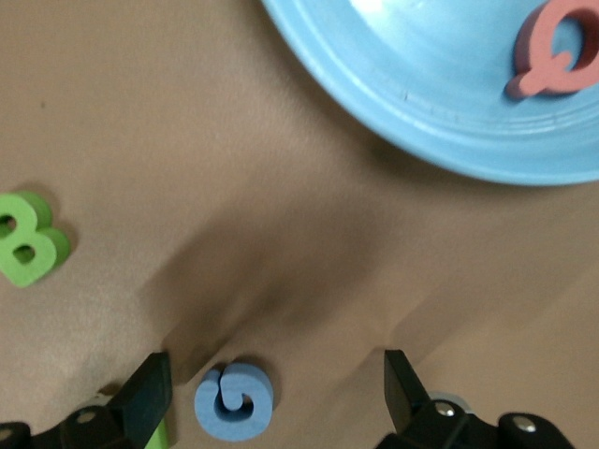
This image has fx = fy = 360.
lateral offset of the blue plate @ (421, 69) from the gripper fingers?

5.2 cm right

